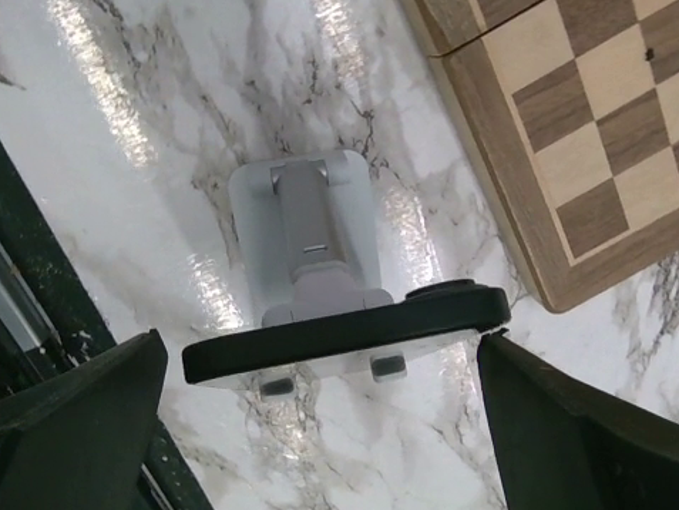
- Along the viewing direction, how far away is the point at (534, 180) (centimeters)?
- Approx. 25.8 cm.
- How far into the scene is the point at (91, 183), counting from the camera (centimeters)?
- Approx. 25.8 cm.
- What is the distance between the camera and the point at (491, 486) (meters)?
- Approx. 0.354 m.
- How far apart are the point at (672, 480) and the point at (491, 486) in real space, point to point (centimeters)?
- Approx. 32.4 cm.
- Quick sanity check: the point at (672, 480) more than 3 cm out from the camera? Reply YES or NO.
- YES.
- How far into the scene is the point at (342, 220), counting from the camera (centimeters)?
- Approx. 27.5 cm.
